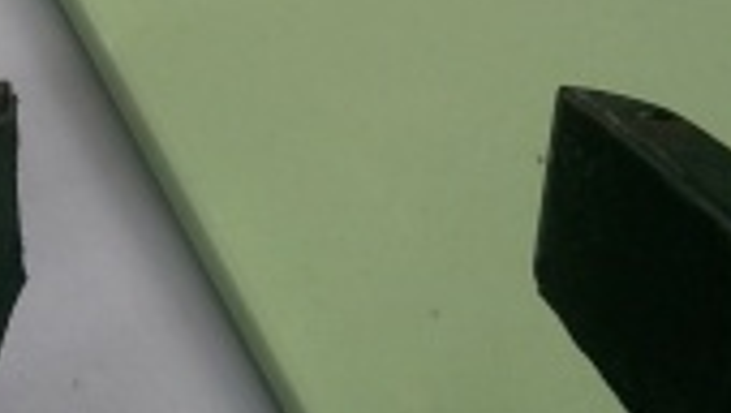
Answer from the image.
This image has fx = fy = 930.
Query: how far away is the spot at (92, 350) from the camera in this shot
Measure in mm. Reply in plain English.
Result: The camera sees the spot at (92, 350) at a depth of 169 millimetres.
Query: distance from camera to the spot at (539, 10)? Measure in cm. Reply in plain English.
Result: The camera is separated from the spot at (539, 10) by 25.6 centimetres.
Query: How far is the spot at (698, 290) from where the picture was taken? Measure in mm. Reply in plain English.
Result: The distance from the camera to the spot at (698, 290) is 86 millimetres.
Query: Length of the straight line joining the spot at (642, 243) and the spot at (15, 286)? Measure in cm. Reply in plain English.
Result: The 3D distance between the spot at (642, 243) and the spot at (15, 286) comes to 6.5 centimetres.
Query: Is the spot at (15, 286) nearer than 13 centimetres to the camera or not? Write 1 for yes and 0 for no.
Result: 1
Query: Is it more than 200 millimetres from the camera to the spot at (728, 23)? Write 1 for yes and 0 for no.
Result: 1
